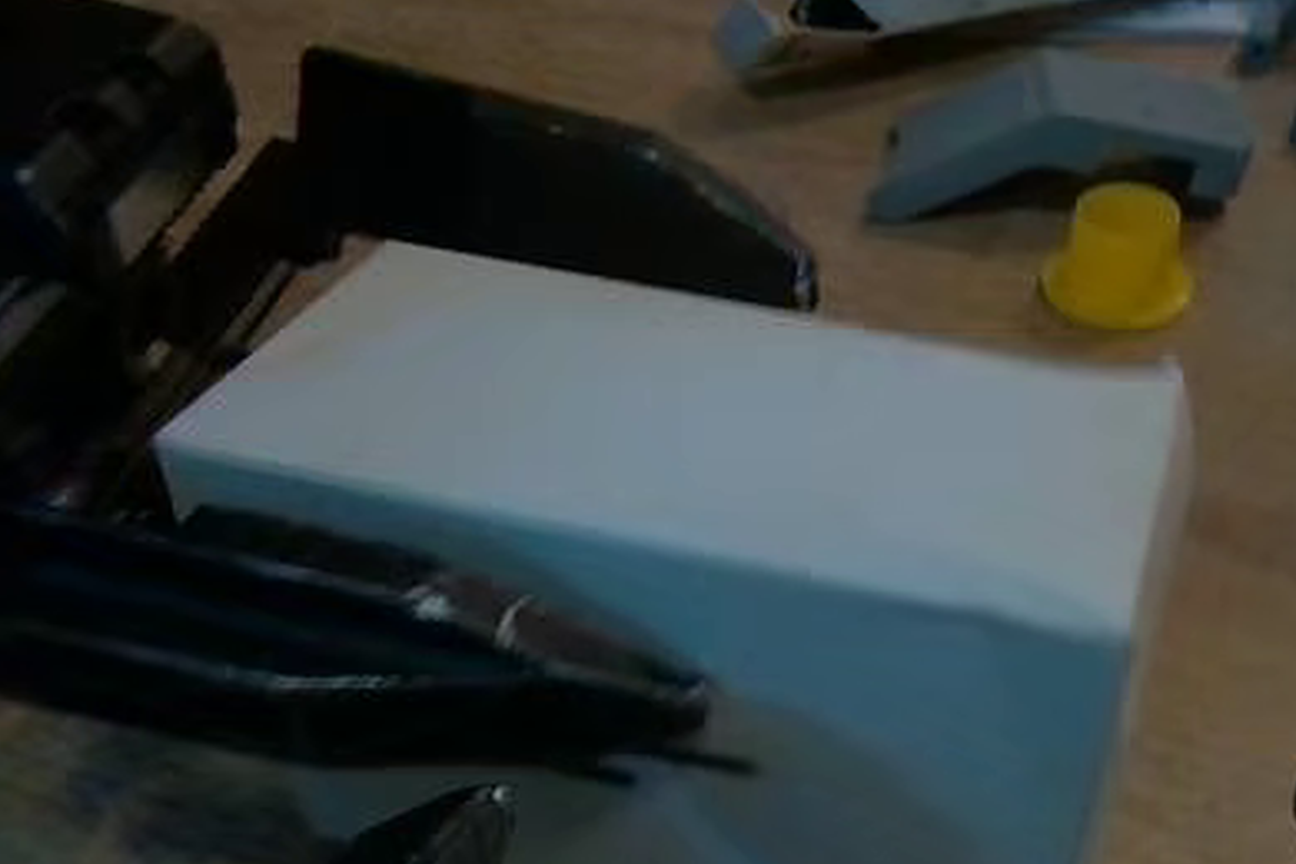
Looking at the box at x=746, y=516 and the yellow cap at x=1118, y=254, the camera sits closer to the box.
